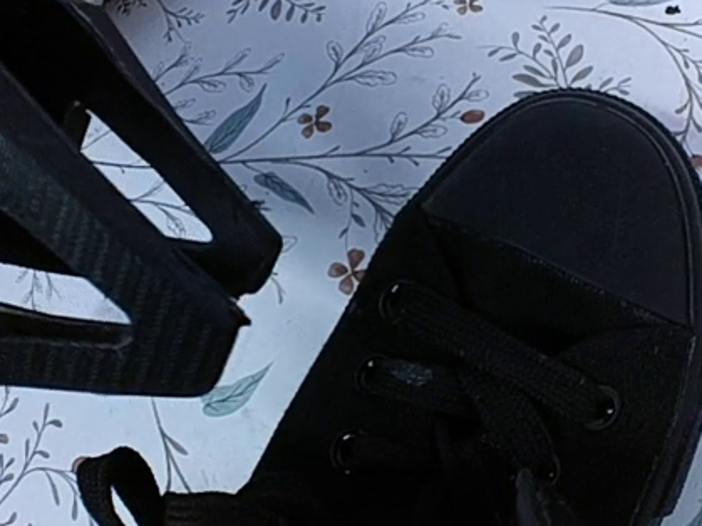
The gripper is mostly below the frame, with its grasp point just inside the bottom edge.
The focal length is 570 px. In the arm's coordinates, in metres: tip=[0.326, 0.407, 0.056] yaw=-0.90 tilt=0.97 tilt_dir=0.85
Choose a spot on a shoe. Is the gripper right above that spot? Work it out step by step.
Shoe: at (511, 377)
Where the gripper would land: (408, 508)
Error right in the image ~ 0.019 m
Error up in the image ~ 0.023 m
Image right, in the arm's axes = (cos(yaw), sin(yaw)) = (cos(-0.90), sin(-0.90)) = (0.622, -0.783)
Image up, in the arm's axes = (-sin(yaw), cos(yaw)) = (0.783, 0.622)
Move = error right * image right + error up * image up = 0.019 * (0.622, -0.783) + 0.023 * (0.783, 0.622) = (0.030, -0.001) m
New position = tip + move = (0.326, 0.407) + (0.030, -0.001) = (0.356, 0.406) m
Distance to move = sqrt(0.030**2 + (-0.001)**2) = 0.030 m
Lined up (within 0.02 m)? 0.030 >= 0.02, so no
